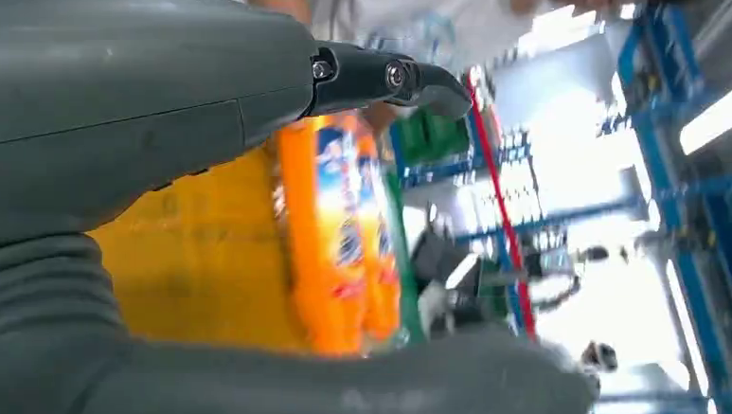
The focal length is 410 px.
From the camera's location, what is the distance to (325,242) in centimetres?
40.0

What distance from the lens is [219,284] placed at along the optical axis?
333 mm

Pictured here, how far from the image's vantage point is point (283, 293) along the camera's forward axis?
0.402 metres

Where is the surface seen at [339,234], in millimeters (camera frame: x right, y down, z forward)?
(-27, 28, 418)

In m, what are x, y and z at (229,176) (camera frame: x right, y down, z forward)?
(-0.126, -0.028, 0.375)

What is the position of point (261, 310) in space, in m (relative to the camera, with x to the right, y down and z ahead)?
(-0.095, 0.094, 0.371)

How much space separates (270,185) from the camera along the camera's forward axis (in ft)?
1.390

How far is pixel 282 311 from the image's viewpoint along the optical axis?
1.295ft

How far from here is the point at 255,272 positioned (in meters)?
0.374

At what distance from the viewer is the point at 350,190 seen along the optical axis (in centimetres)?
44.3

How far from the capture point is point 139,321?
268mm

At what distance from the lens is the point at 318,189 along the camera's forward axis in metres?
0.407
